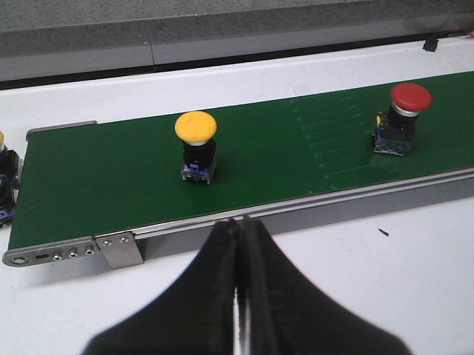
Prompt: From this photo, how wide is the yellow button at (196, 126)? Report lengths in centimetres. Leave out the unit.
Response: 3.7

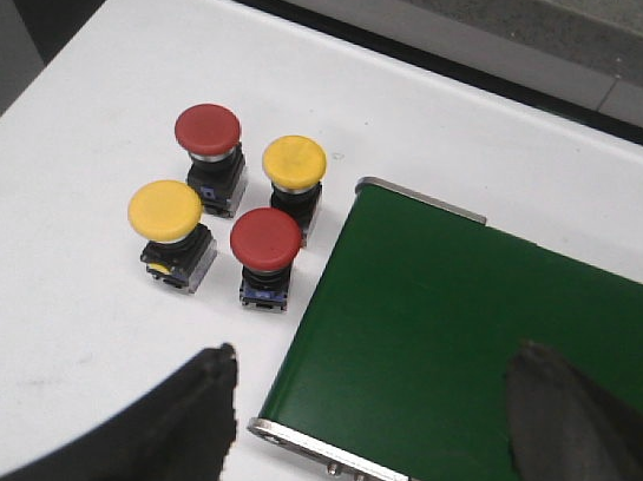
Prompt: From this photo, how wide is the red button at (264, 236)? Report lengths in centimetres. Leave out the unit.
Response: 3.7

